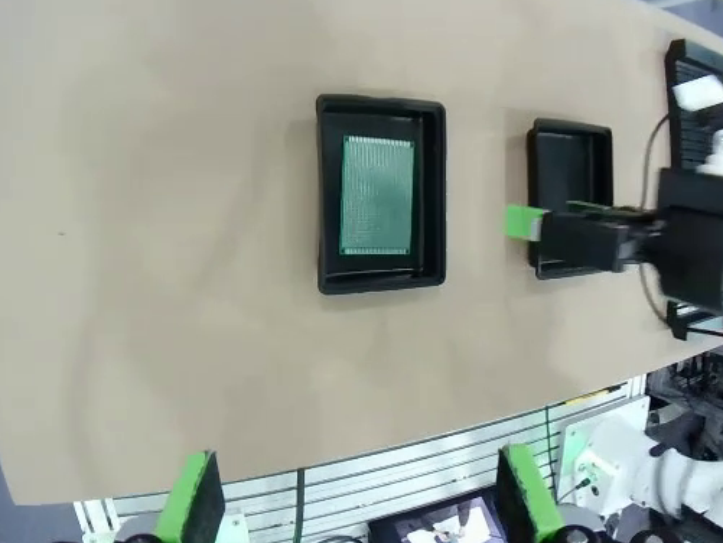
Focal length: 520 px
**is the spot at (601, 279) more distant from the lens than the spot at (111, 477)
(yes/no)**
Yes.

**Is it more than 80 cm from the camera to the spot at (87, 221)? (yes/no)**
No.

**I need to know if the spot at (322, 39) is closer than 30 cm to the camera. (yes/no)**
No.

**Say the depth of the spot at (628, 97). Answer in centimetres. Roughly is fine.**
65

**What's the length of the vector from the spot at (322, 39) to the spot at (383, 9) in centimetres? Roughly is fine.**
8

